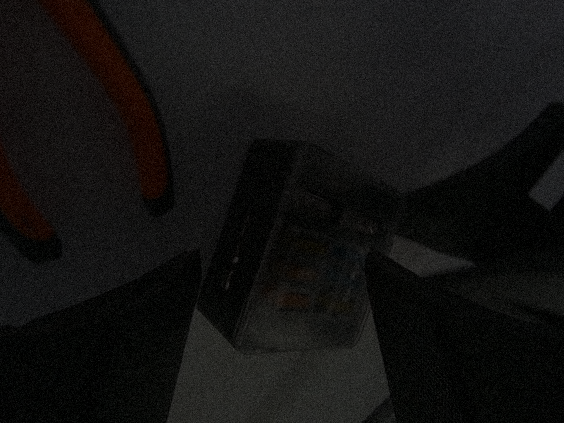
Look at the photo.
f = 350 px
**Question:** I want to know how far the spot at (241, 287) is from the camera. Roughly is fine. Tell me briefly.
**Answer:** Looks like 139 mm.

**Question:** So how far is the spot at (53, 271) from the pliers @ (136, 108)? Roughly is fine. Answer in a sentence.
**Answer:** I get 64 mm.

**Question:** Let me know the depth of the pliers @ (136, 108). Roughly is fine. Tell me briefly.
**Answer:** Maybe 108 mm.

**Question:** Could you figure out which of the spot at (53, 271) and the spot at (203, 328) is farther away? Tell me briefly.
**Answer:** Probably the spot at (203, 328).

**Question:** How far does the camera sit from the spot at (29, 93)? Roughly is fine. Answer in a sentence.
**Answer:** I'd estimate 103 mm.

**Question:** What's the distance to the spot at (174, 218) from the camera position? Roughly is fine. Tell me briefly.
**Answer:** Somewhere near 142 mm.

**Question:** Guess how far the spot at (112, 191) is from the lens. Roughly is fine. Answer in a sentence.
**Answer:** Its depth is about 124 mm.

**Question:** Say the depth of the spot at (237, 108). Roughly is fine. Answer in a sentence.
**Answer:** That's 149 mm.

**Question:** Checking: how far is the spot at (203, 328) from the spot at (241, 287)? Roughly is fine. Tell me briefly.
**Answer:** Just about 42 mm.

